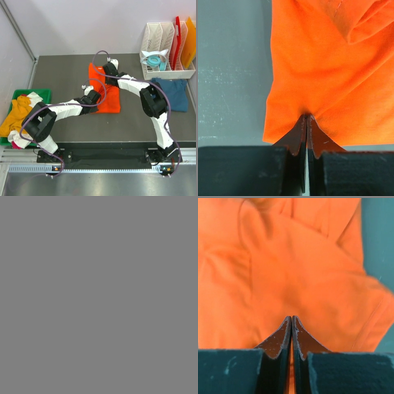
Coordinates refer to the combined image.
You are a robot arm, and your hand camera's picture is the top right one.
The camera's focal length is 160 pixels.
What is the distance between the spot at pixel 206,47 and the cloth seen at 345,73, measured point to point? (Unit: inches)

4.6 in

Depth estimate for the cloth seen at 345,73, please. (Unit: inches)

5.5 in

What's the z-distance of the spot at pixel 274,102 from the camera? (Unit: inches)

5.6 in

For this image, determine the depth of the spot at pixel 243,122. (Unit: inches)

6.0 in

